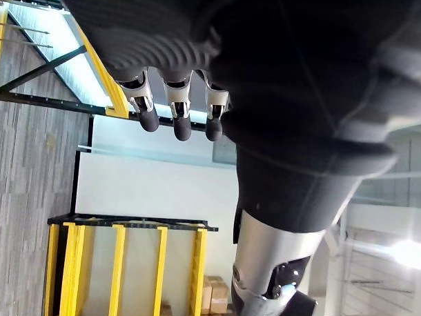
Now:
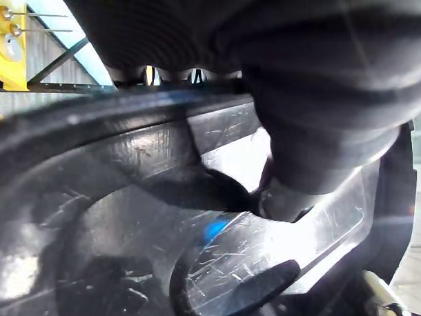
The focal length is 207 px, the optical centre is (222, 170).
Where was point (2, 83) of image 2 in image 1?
out of view
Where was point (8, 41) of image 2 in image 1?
out of view
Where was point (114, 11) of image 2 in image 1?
on the gripper
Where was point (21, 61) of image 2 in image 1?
out of view
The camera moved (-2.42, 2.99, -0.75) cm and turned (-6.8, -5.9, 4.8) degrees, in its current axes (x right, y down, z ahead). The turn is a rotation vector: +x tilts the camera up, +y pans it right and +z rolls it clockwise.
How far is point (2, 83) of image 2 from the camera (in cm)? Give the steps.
Same point in image 1: out of view, so can't triangulate
Depth by eye ≈ 80.2 cm
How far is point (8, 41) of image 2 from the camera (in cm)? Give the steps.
Same point in image 1: out of view, so can't triangulate
Depth by eye ≈ 72.1 cm
